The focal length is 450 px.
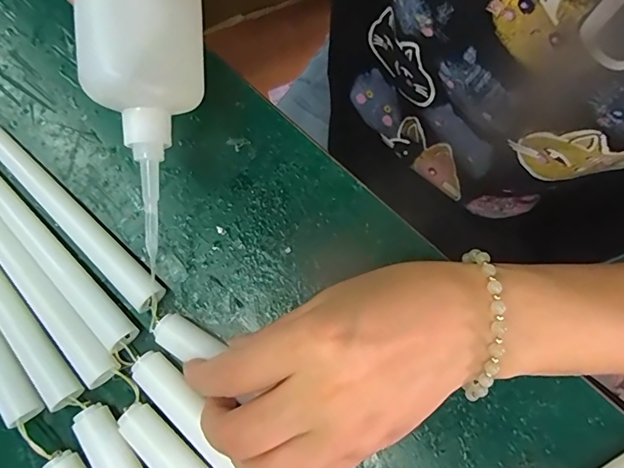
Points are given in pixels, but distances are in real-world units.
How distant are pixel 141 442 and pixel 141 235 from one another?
0.103 m

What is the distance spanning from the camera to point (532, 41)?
0.771 ft

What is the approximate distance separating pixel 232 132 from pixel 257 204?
0.045 metres

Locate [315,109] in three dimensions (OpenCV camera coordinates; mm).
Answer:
(4, -129, 466)

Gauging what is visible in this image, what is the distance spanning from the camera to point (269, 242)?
0.241 meters

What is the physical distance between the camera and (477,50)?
0.881ft

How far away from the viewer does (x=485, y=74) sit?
27.4 centimetres

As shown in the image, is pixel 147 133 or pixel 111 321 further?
pixel 111 321

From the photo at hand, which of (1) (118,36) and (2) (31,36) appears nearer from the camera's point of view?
(1) (118,36)

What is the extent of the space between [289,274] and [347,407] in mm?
85

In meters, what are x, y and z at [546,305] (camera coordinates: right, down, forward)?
(0.099, 0.030, 0.193)

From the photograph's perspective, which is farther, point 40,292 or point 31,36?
point 31,36

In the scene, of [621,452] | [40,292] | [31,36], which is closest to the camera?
[621,452]

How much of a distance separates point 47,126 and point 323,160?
0.162 meters

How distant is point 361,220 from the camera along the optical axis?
0.242 metres

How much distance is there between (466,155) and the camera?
0.353m

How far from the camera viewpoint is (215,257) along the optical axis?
0.240 m

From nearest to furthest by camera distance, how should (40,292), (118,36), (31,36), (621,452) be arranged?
(118,36), (621,452), (40,292), (31,36)

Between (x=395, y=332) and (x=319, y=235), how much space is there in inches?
3.17

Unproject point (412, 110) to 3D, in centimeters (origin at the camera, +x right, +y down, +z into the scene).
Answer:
(8.3, -10.3, 37.7)

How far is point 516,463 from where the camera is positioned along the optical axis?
0.709 ft

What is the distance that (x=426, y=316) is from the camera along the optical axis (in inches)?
7.14

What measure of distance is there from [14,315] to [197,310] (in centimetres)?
9.6
